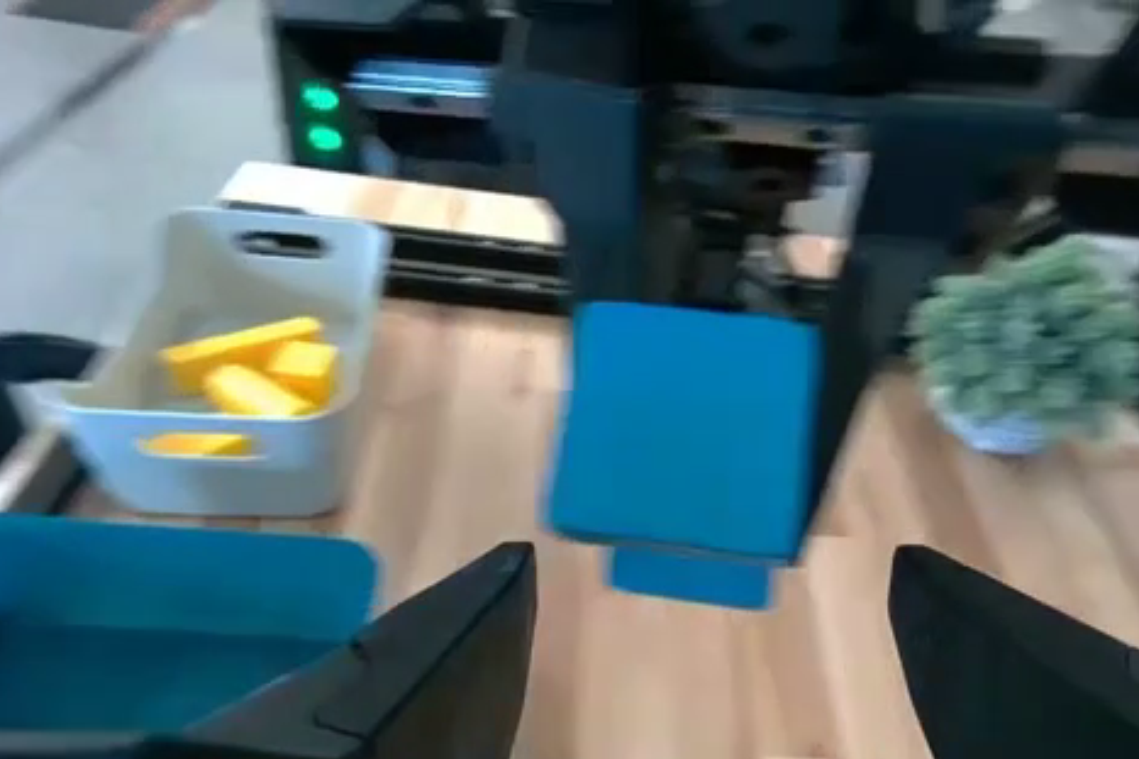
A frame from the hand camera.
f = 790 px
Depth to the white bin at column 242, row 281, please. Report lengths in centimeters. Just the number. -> 52.5
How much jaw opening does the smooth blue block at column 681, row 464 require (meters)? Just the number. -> 0.042
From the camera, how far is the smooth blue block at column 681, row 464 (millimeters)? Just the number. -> 135
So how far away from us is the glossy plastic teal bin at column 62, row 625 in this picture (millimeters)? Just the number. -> 366
